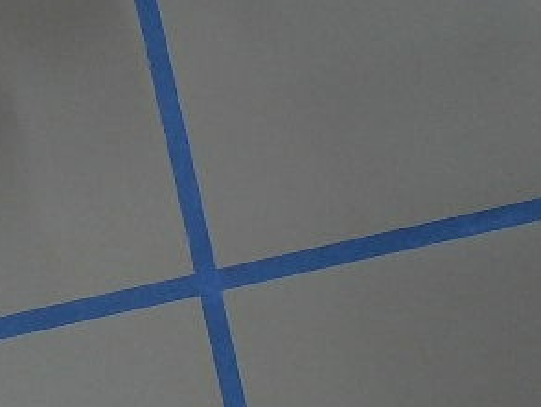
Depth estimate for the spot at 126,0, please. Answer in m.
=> 0.382
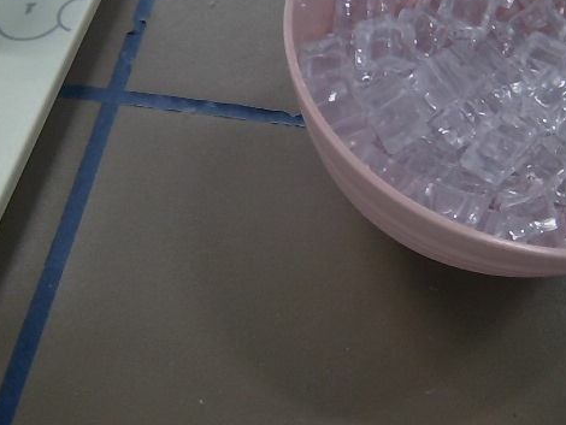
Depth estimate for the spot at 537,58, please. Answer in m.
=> 0.267
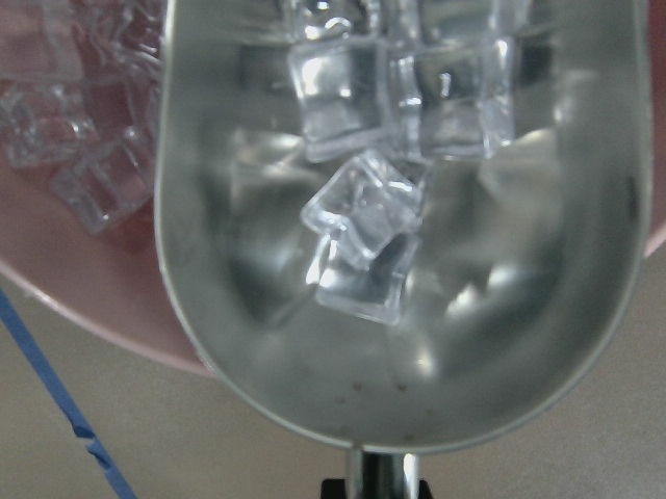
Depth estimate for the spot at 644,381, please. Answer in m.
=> 0.215
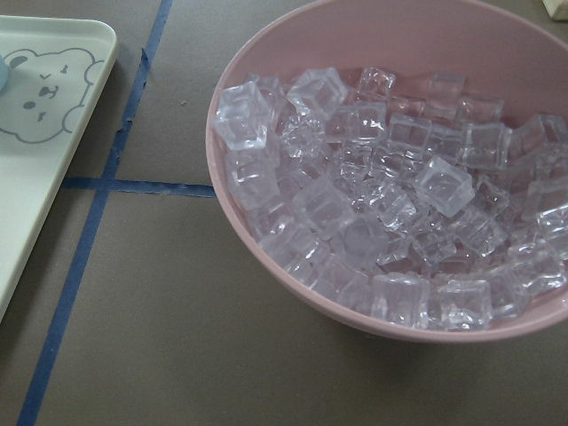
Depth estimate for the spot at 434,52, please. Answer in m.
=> 0.257
